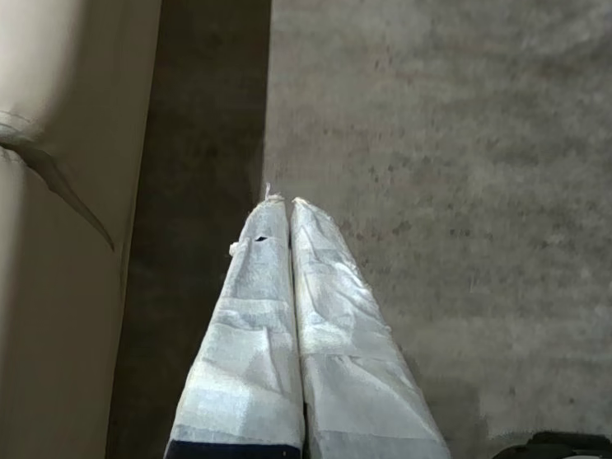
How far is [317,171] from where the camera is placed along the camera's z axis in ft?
2.401

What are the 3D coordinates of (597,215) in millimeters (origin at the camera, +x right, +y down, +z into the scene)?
(376, -17, 754)

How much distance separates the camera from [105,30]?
33.5 centimetres

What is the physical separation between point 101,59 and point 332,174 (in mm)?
433

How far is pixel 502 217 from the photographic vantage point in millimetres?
739

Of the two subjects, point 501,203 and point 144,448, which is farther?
point 501,203

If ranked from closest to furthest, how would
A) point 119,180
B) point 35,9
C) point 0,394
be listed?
point 0,394, point 35,9, point 119,180

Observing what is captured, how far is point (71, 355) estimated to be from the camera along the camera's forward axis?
1.090 ft

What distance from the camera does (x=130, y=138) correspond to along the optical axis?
0.475 m

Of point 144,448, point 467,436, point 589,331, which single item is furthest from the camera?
point 589,331

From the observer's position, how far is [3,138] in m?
0.268

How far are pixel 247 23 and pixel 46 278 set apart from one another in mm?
604

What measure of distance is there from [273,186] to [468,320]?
11.71 inches

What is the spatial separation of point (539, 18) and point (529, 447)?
646mm

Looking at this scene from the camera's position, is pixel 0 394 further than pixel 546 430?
No

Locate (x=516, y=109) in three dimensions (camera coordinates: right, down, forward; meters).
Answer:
(0.286, -0.166, 0.790)

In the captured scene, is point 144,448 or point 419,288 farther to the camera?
point 419,288

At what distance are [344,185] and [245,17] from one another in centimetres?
29.7

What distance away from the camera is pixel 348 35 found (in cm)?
80.0

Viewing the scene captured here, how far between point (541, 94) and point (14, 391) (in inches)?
30.53

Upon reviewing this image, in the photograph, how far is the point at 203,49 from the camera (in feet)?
2.525

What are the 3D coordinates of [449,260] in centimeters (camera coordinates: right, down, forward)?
(17.9, 4.1, 71.4)

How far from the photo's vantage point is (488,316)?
69.8 cm
